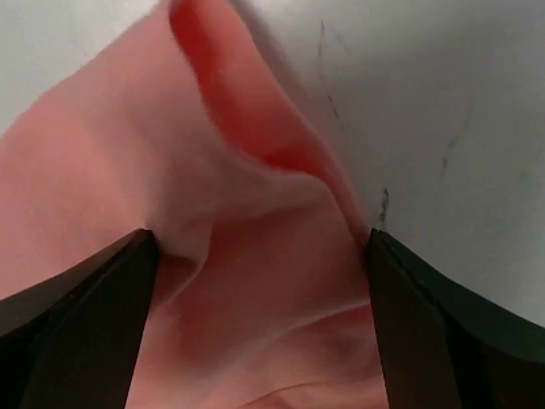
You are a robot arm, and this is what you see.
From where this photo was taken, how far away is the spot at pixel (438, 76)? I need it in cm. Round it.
13 centimetres

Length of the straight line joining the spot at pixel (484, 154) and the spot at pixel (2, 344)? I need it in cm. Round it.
12 centimetres

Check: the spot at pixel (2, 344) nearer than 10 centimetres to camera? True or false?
true

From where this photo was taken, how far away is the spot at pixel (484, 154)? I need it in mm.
134 millimetres

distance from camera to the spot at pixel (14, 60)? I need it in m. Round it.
0.14 metres

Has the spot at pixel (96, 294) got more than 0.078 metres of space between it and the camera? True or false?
true

